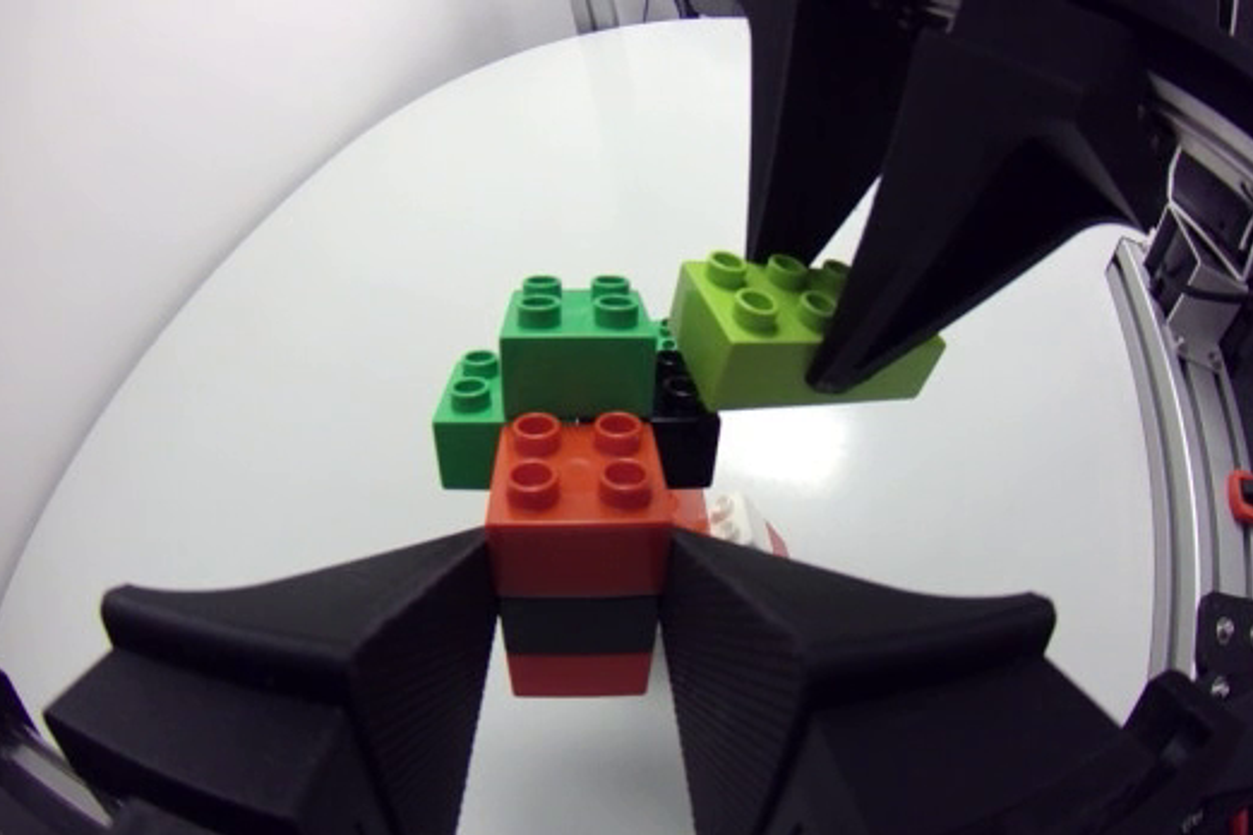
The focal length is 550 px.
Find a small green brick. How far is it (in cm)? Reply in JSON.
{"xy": [469, 416], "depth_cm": 11.3}
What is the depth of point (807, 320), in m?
0.105
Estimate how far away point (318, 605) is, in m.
0.052
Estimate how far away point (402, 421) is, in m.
0.324
